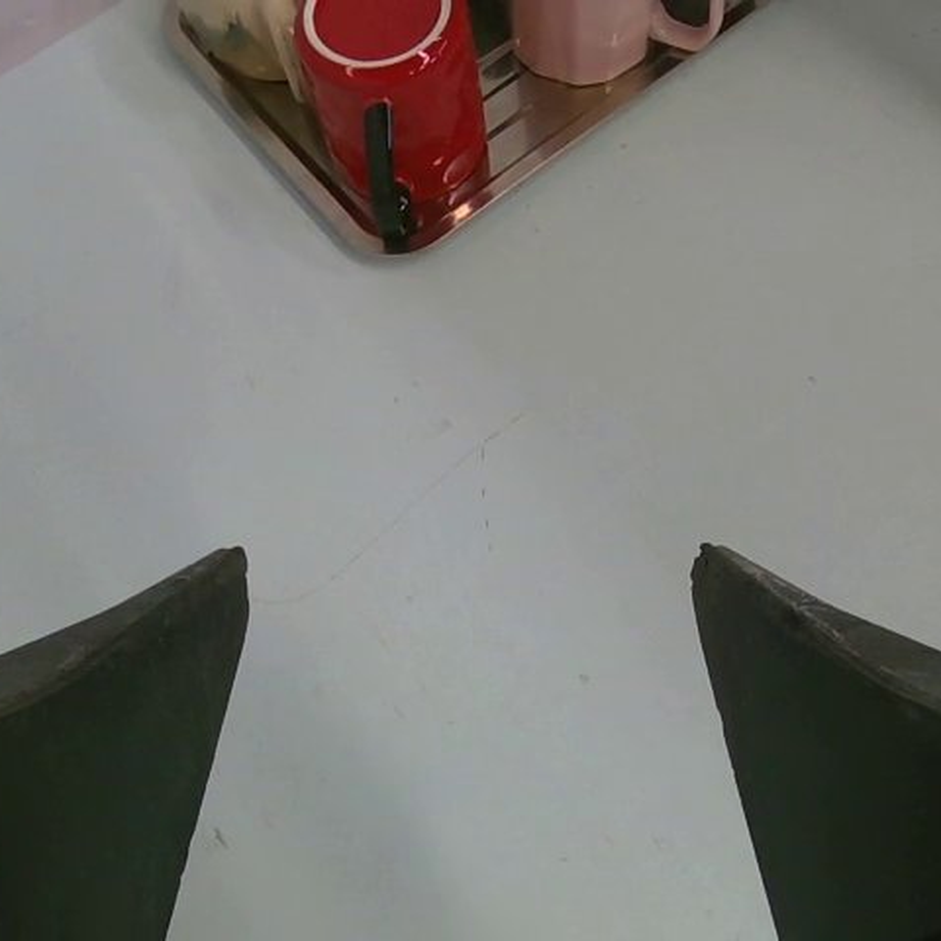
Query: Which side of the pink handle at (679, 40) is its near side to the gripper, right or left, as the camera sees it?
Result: left
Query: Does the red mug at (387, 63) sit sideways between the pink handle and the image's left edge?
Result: yes
